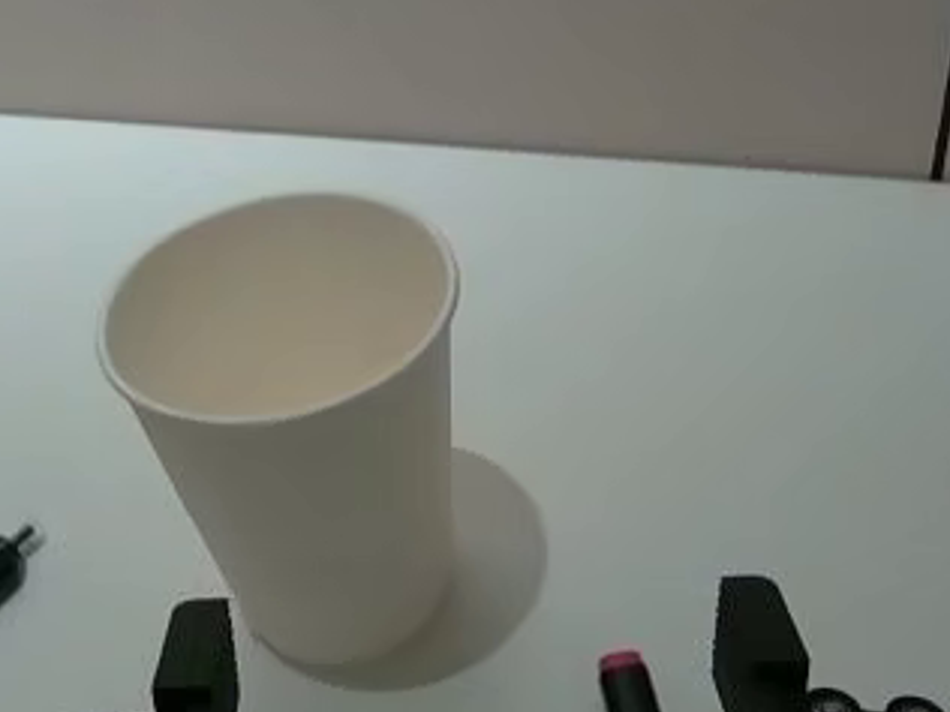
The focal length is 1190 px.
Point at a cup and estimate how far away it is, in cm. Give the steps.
Pixel: (275, 343)
Endpoints: (272, 643), (281, 196)
Apparent size = √((281 − 272)² + (643 − 196)²) = 447 px
Real size ≈ 12.4 cm
Depth = focal length × real size ÷ apparent size = 1190 × 12.4 ÷ 447 = 33.0 cm
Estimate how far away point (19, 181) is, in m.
0.559
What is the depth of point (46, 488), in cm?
40.5
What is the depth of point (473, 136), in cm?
53.9
